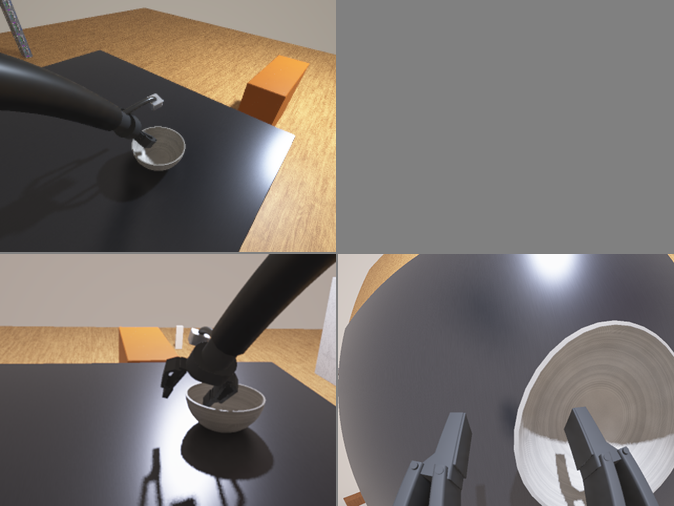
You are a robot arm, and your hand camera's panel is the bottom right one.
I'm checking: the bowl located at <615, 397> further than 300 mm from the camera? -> no
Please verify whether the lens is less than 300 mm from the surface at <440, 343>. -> yes
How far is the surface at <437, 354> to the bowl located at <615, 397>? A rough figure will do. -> 220 mm
